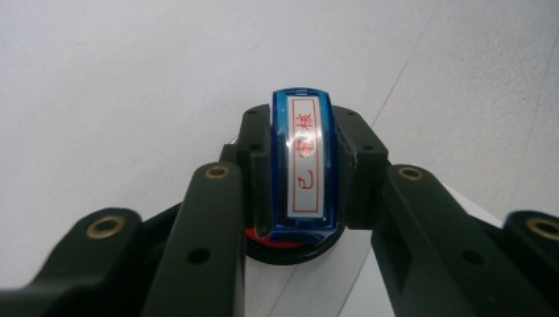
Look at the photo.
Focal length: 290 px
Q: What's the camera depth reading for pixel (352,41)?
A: 0.190 m
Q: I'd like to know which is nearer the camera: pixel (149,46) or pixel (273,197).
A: Pixel (273,197)
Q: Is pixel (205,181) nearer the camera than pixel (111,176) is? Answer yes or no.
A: Yes
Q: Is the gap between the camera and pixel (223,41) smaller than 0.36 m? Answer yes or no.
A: Yes
